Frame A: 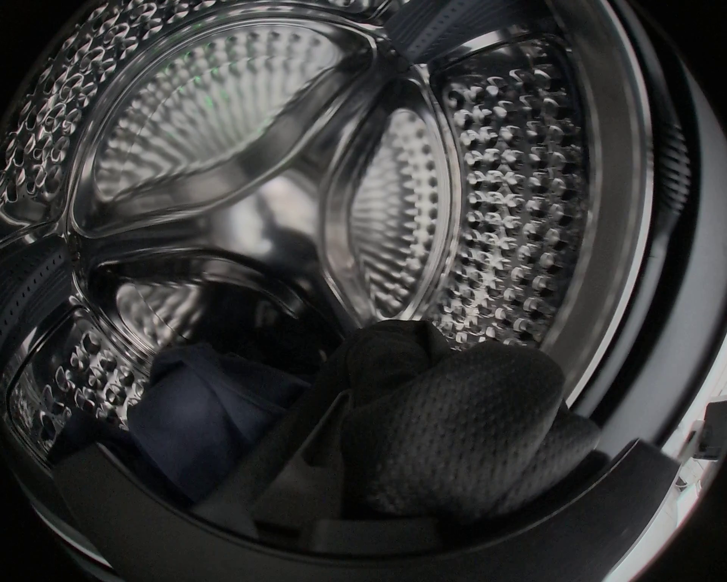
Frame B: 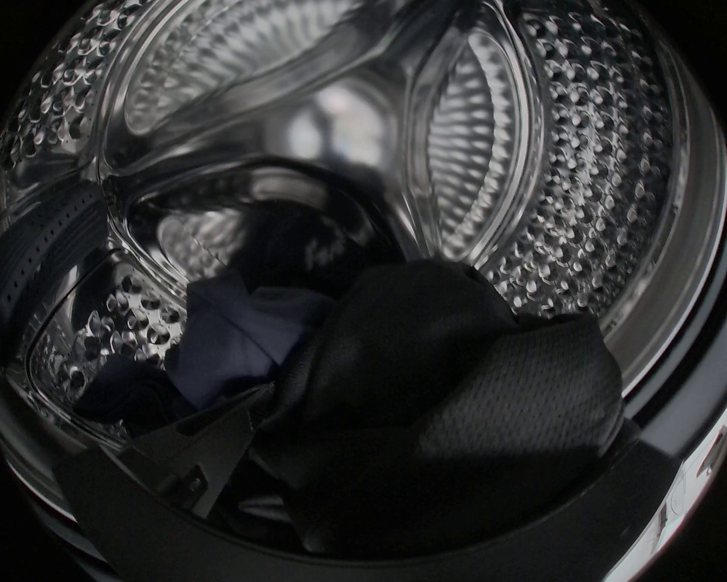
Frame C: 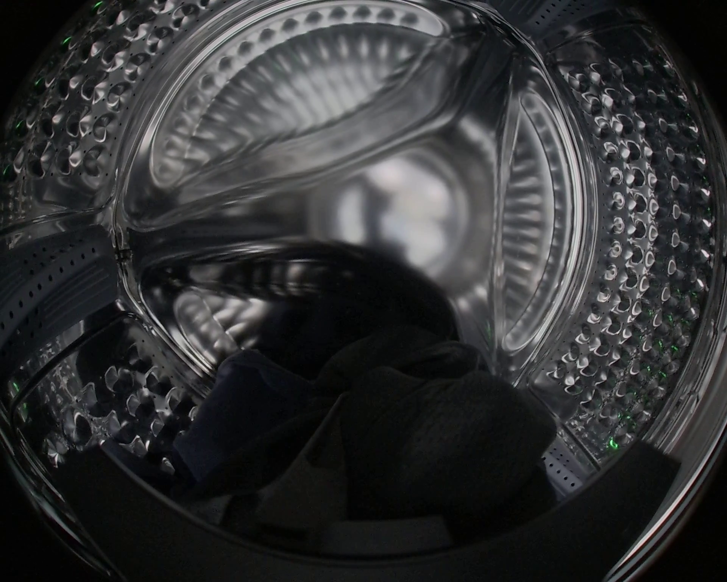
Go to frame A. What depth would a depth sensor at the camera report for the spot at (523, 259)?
7.6in
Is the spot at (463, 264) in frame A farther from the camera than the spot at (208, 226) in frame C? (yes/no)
yes
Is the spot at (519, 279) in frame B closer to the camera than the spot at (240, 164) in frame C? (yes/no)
no
